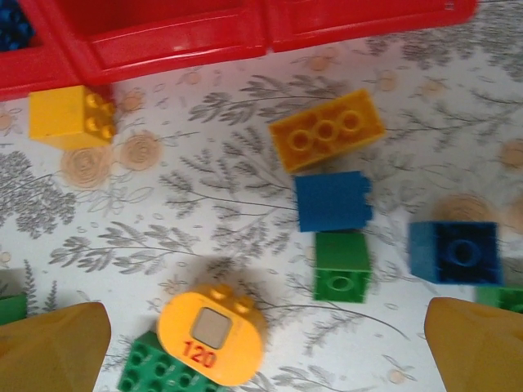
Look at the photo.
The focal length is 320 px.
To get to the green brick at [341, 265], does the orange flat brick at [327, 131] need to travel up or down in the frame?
down
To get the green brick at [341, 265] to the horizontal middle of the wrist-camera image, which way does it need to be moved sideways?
left
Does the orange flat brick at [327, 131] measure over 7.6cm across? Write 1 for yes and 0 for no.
0
